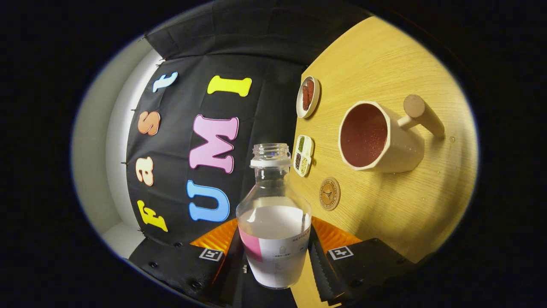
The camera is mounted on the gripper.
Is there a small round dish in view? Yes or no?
yes

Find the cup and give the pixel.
column 380, row 137

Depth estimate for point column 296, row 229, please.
approx. 9.0cm

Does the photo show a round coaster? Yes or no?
yes

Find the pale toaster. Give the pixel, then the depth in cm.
not found

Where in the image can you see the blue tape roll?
no blue tape roll visible

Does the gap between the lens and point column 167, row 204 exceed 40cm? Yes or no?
yes

